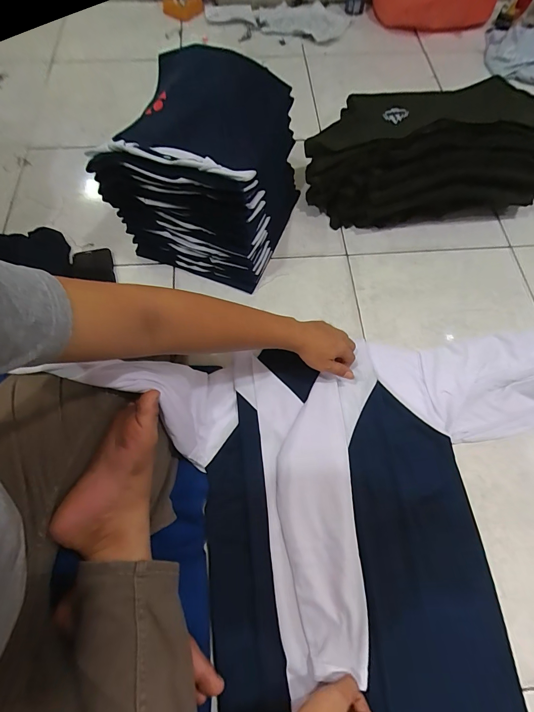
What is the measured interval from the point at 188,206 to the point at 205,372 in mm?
312

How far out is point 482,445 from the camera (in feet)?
2.101

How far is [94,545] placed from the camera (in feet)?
1.465

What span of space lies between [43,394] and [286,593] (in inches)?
18.61

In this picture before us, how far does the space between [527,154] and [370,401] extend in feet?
2.222

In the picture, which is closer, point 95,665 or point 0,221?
point 95,665

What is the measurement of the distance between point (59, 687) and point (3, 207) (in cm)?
104.3

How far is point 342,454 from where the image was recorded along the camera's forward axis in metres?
0.594

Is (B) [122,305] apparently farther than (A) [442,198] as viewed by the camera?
No

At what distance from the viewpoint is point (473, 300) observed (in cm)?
76.7

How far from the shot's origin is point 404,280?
2.552ft

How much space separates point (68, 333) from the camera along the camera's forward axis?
332 mm

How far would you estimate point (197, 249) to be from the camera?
72.3 cm

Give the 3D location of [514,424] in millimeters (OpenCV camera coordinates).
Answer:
(478, 133, 658)

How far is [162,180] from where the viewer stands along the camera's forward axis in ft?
1.920

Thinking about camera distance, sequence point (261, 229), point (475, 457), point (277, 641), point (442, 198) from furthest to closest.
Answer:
point (442, 198), point (261, 229), point (475, 457), point (277, 641)

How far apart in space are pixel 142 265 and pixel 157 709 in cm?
76.7

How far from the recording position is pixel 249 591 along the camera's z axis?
0.536m

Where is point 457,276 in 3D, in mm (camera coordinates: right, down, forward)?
(449, -187, 801)

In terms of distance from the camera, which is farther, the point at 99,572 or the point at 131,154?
the point at 131,154

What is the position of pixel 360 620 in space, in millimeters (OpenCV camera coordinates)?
(138, 390, 501)

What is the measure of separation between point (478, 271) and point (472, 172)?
22.6 cm

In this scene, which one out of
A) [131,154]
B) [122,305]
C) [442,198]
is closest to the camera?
[122,305]
